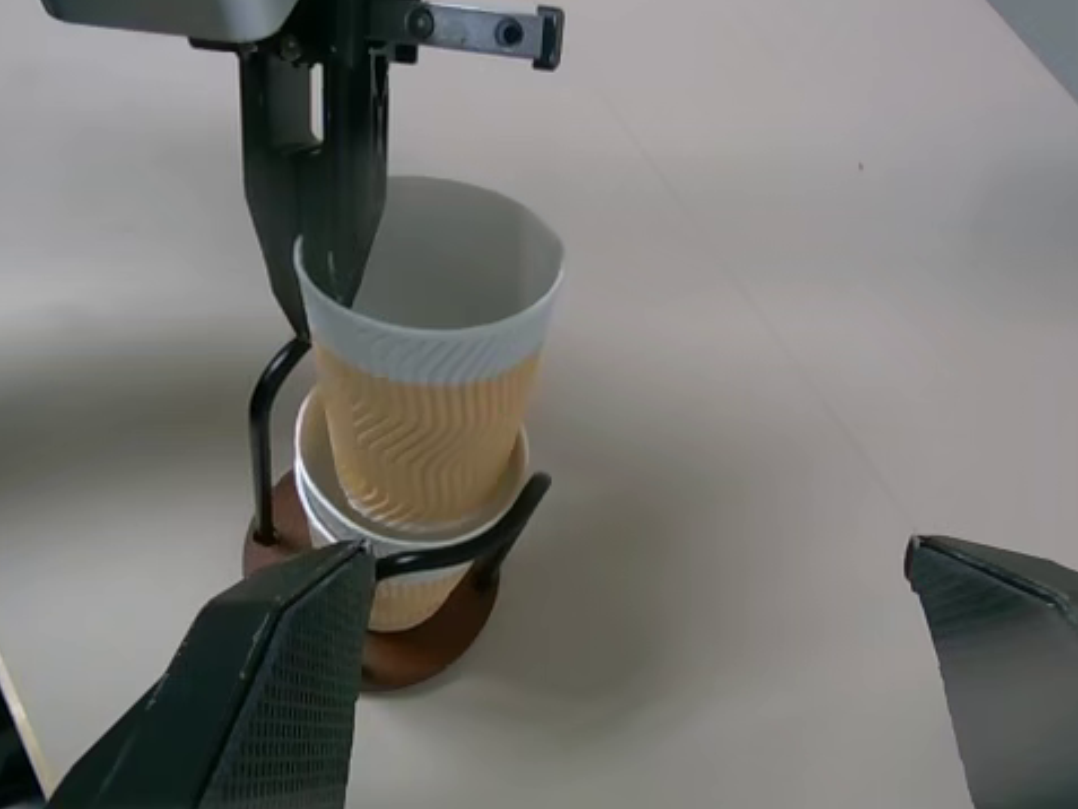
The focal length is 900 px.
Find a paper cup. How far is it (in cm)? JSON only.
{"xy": [430, 360], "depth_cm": 20.8}
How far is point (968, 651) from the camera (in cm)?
9.0
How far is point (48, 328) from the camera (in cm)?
36.9
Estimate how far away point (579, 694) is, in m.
0.365
